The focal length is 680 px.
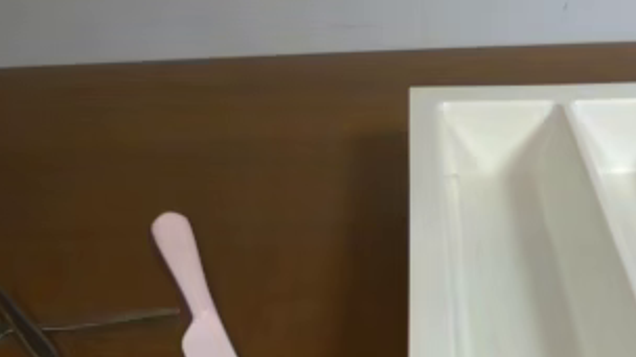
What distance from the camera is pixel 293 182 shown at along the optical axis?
0.443 metres

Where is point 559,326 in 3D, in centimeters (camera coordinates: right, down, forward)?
(11.6, 7.2, 31.7)

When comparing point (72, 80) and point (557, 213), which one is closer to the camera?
point (557, 213)

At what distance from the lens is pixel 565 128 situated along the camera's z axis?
0.394m

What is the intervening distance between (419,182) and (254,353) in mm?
120

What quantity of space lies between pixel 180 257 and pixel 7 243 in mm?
113

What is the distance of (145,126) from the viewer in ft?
1.726

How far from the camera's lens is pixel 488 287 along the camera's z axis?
0.346 meters

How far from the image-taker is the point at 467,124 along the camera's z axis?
414 mm

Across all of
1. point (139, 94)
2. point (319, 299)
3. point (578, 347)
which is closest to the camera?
point (578, 347)

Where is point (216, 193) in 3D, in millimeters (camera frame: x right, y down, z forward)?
(-64, 10, 438)

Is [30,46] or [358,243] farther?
[30,46]

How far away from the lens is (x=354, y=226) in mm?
395

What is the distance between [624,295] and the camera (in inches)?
10.81

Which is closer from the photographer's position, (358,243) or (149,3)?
(358,243)

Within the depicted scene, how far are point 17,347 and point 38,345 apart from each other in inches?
0.43

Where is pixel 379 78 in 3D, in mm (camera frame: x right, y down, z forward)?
(51, -81, 564)

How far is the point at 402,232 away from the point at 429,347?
136 millimetres

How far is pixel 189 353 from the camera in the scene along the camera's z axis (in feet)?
1.054

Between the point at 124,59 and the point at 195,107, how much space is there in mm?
135

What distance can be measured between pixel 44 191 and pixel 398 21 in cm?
32.4

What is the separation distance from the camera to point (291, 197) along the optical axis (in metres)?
0.429

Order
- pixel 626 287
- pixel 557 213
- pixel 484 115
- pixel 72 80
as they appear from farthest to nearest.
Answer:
pixel 72 80, pixel 484 115, pixel 557 213, pixel 626 287
